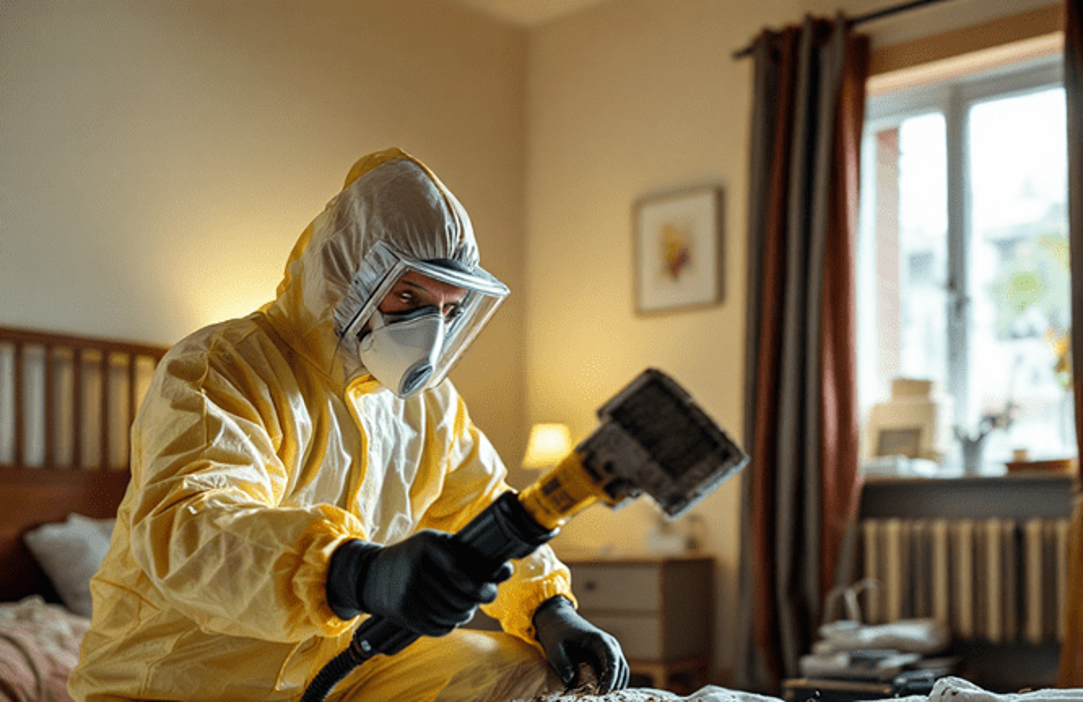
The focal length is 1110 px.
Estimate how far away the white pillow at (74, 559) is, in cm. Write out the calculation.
Edge pixels: (73, 513), (73, 613)
Real size ≈ 28.8 cm
Apparent size = 613 − 513 = 100 px
Distance = focal length × real size ÷ apparent size = 1110 × 28.8 ÷ 100 = 319.7 cm
